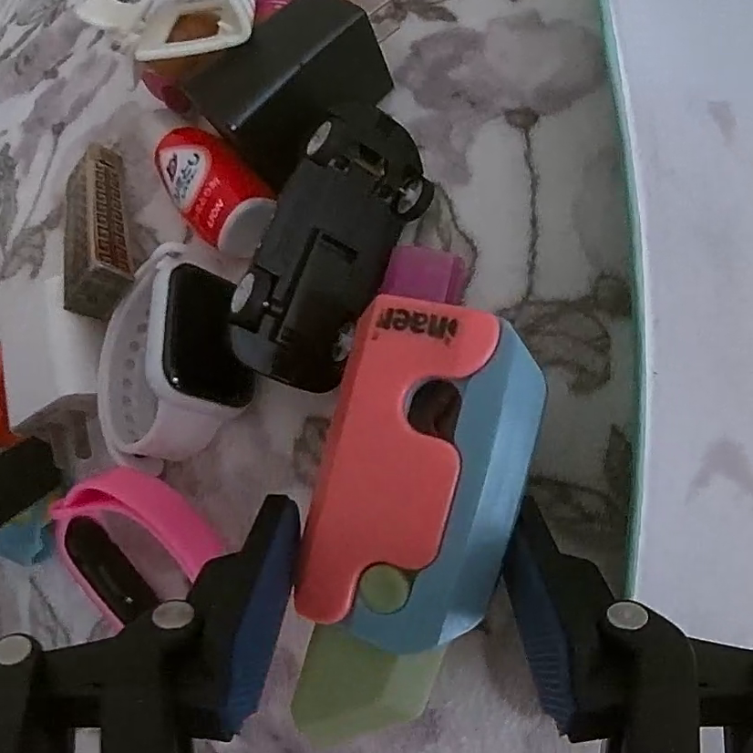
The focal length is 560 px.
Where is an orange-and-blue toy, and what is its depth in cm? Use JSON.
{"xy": [440, 404], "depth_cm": 11.1}
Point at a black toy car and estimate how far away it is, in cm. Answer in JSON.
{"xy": [355, 190], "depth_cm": 13.4}
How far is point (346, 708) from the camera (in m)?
0.10
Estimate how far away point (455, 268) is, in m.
0.14
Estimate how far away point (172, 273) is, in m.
0.14
